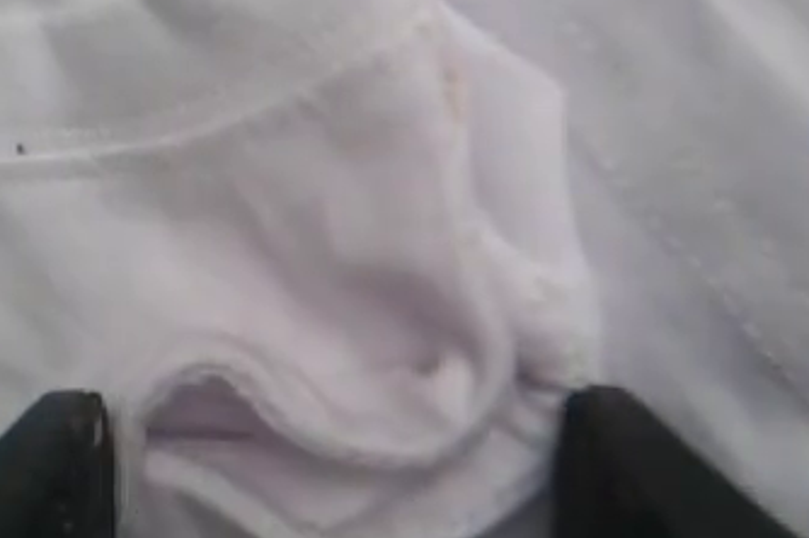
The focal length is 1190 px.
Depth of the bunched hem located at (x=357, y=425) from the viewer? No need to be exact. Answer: It's roughly 12 centimetres from the lens.
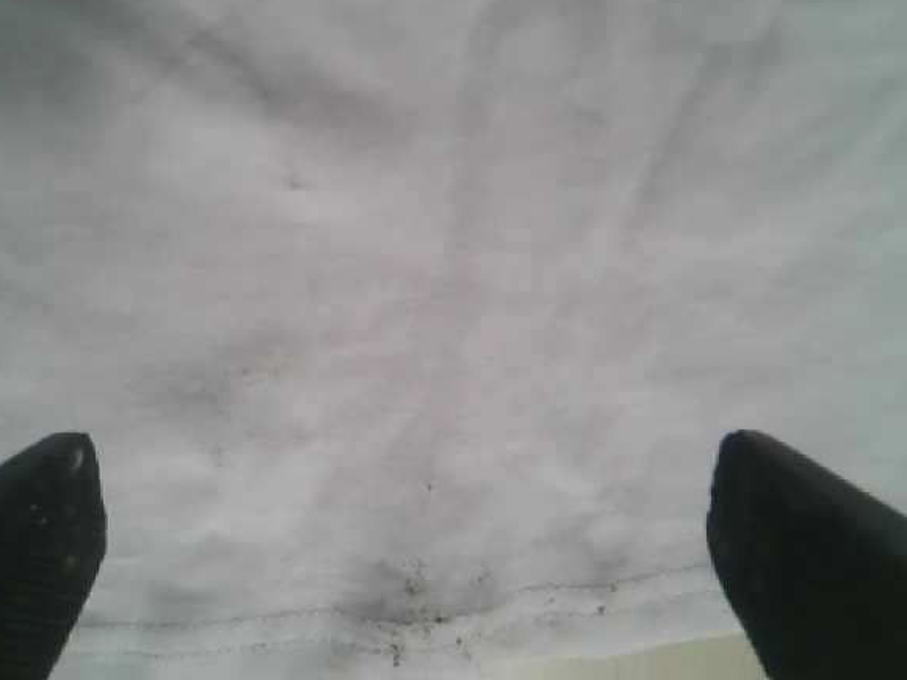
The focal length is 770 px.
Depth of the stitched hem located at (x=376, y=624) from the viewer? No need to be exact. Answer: It's roughly 18 centimetres from the lens.
